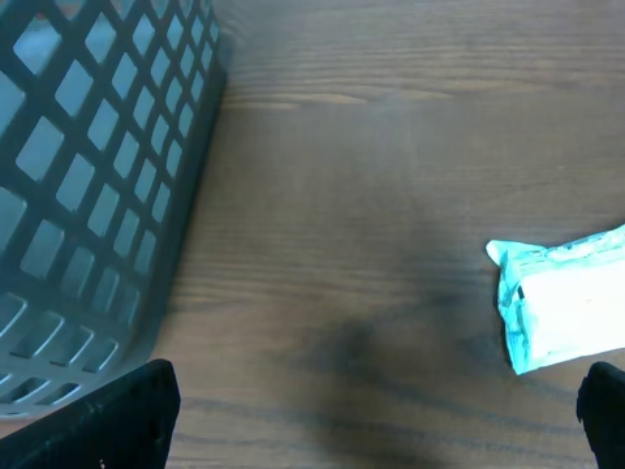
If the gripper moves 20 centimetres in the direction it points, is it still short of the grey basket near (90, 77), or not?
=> No
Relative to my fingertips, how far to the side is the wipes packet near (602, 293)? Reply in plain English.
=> It's 12.9 centimetres right.
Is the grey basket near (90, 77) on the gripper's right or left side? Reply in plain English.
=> Left, that's it.
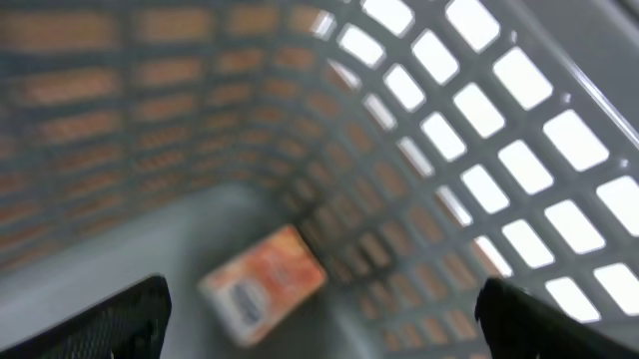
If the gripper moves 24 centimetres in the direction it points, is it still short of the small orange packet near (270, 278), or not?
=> No
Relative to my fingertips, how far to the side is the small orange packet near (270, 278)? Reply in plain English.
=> It's 3.7 centimetres left.
